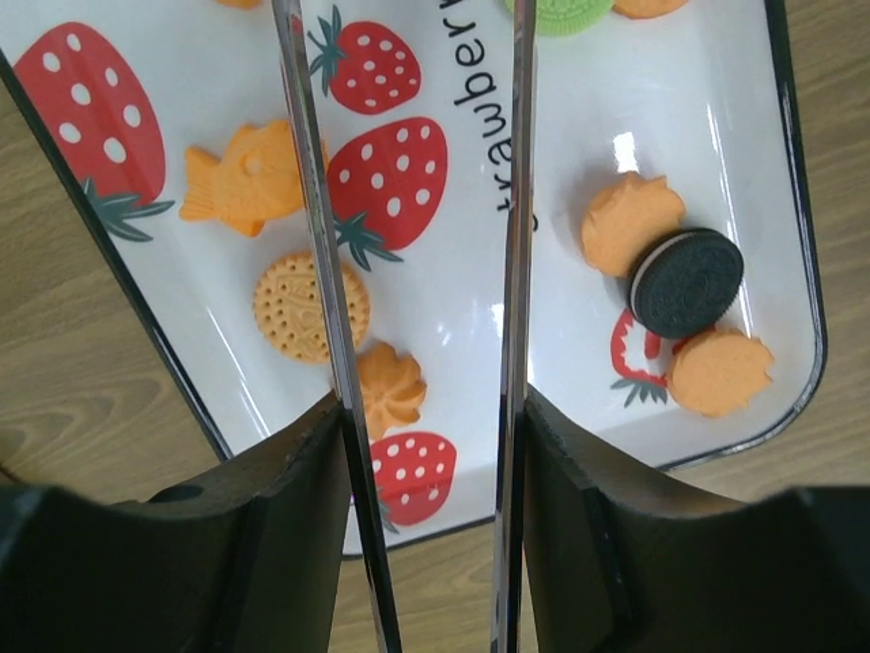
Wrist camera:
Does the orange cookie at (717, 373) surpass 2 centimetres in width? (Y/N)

Y.

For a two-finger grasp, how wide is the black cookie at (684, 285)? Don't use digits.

Four centimetres.

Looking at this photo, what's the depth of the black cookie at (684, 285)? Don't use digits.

Twenty centimetres.

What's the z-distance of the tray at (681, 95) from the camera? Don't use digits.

Twenty centimetres.

